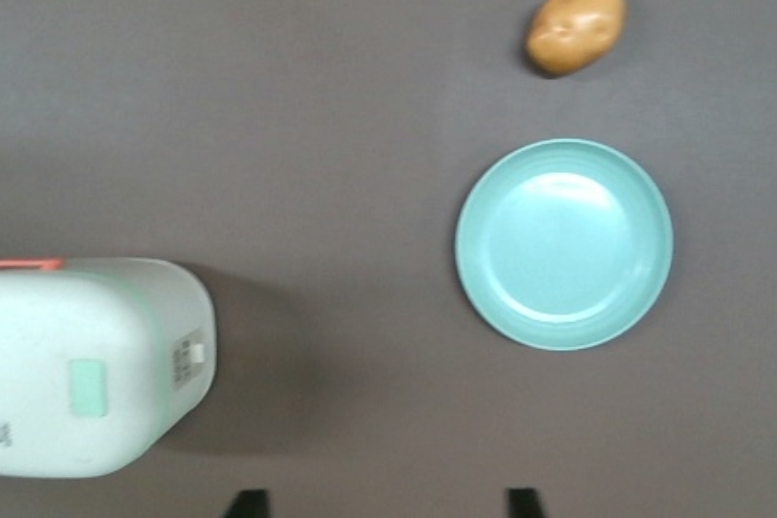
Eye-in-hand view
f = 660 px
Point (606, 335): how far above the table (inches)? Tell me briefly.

Its height is 0.8 in.

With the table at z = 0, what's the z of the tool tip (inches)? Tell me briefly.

I'd estimate 19.2 in.

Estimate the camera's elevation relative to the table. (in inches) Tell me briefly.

The camera is at 25.0 in.

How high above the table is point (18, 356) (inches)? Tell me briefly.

It's 7.2 in up.

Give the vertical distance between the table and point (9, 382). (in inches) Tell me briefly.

It's 7.2 in up.

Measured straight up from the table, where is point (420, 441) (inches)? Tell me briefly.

It's 0.0 in up.

